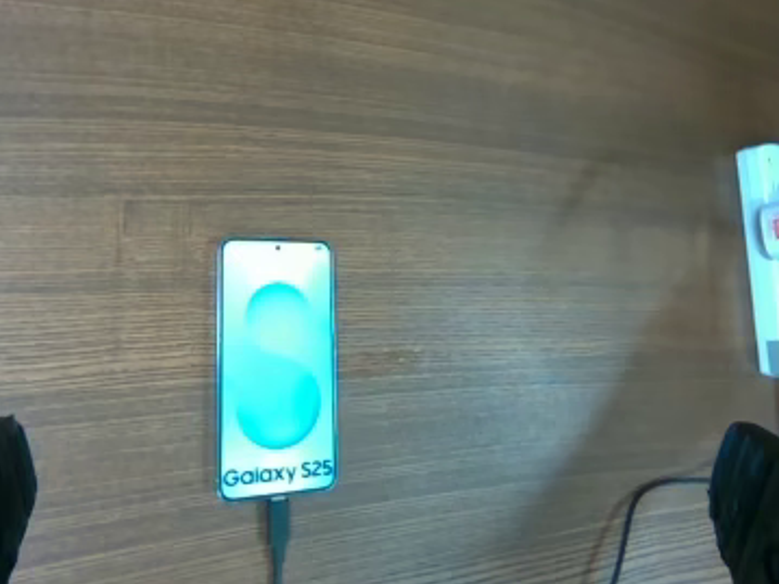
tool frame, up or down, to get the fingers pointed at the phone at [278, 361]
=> down
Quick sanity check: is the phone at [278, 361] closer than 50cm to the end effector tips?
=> yes
